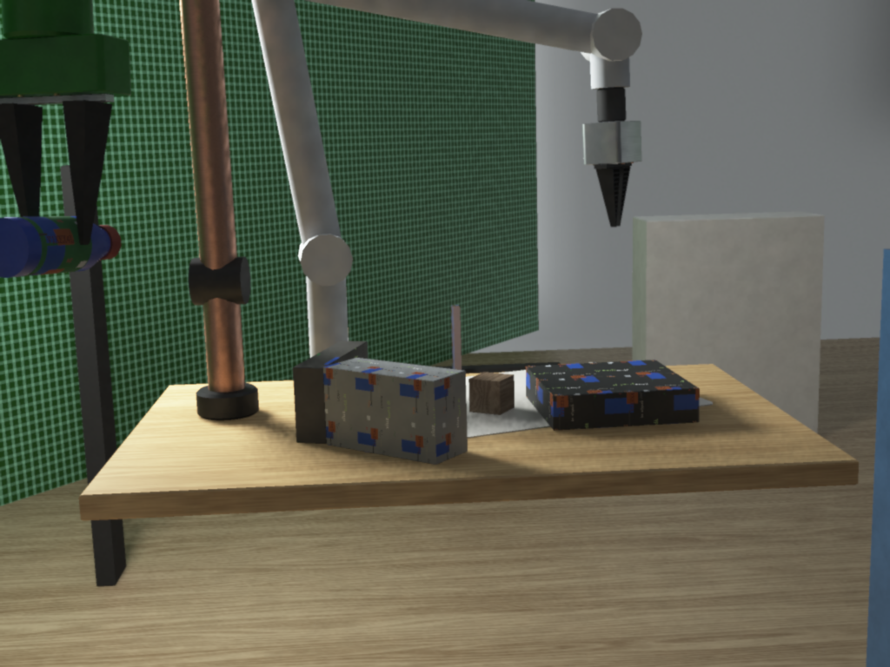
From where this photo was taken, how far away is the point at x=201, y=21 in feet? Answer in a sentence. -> That's 4.5 ft.
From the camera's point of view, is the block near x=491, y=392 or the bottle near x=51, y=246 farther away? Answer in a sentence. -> I'd go with the block.
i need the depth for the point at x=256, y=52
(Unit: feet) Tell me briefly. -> Close to 15.0 ft.
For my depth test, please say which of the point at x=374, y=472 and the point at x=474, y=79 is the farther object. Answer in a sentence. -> The point at x=474, y=79 is farther.
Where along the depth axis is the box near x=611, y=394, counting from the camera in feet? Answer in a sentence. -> I'd estimate 4.5 ft.
